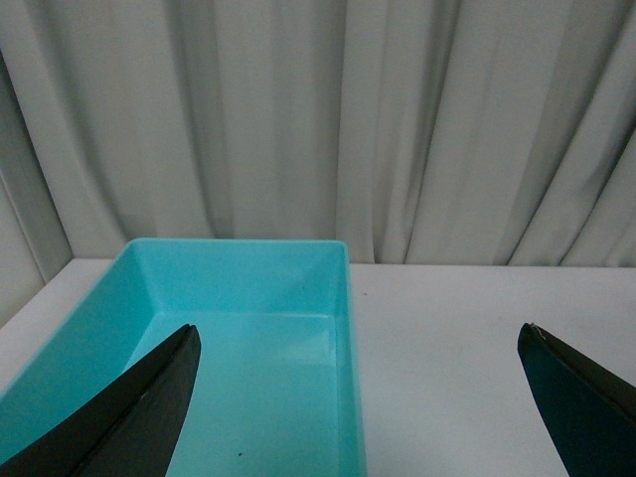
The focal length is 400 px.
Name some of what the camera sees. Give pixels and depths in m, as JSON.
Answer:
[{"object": "turquoise bin", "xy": [108, 307], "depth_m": 0.393}]

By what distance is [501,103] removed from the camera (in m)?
0.442

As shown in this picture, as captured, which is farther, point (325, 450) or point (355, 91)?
point (355, 91)

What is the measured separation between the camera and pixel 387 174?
1.616 feet

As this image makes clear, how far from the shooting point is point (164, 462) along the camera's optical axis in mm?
84

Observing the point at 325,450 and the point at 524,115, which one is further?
the point at 524,115

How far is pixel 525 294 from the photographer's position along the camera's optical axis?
0.530m

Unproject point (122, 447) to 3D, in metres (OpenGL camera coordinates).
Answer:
(-0.034, -0.035, -0.068)

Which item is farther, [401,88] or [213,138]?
[213,138]

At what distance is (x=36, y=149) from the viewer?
0.487 metres

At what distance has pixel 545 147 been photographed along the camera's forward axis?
0.490 m

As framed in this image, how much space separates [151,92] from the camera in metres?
0.440

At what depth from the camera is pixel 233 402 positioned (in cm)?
37.6

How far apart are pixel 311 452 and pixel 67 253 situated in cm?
46.4

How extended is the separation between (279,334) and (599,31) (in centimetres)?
47.7

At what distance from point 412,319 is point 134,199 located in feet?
1.316

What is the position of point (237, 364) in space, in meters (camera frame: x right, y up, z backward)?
(-0.085, -0.126, -0.417)

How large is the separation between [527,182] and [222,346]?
43.3cm
